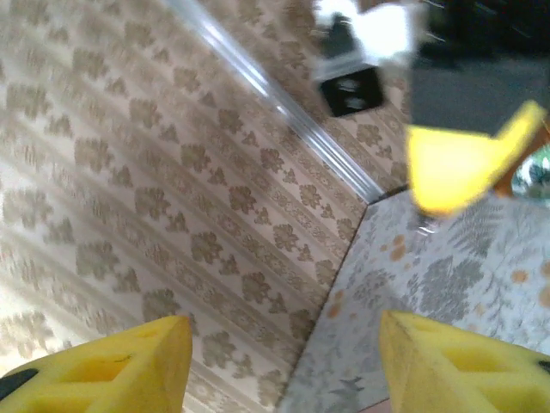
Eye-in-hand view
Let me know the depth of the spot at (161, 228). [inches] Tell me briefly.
Seen from the camera, the spot at (161, 228) lies at a depth of 25.3 inches.

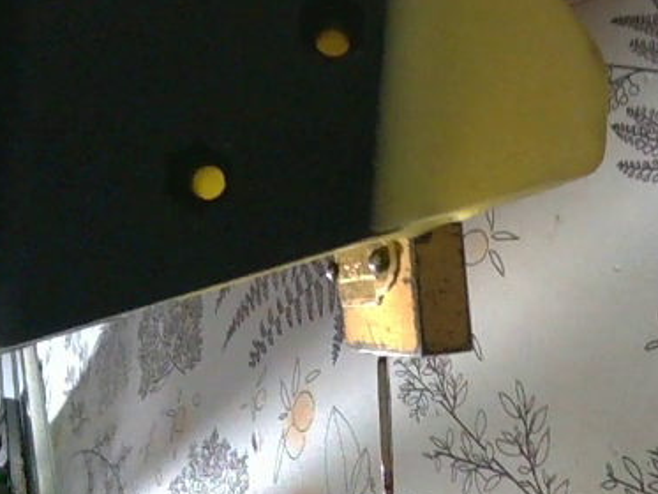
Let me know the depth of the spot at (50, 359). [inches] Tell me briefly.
Seen from the camera, the spot at (50, 359) lies at a depth of 17.3 inches.

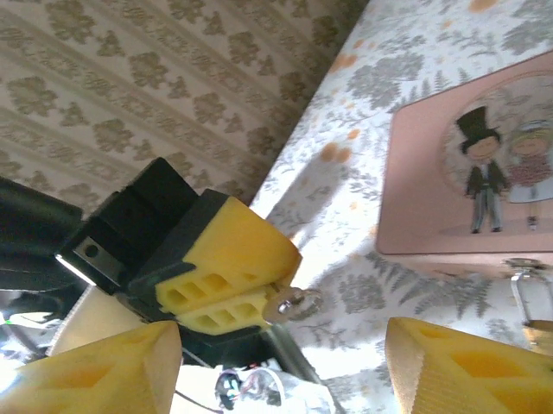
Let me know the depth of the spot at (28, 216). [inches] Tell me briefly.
Seen from the camera, the spot at (28, 216) lies at a depth of 7.6 inches.

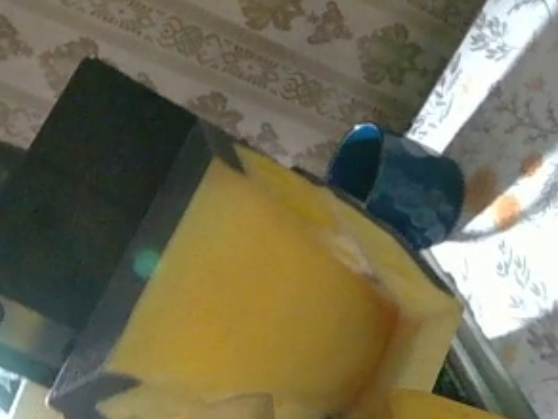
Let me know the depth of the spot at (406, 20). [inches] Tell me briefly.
Seen from the camera, the spot at (406, 20) lies at a depth of 28.9 inches.

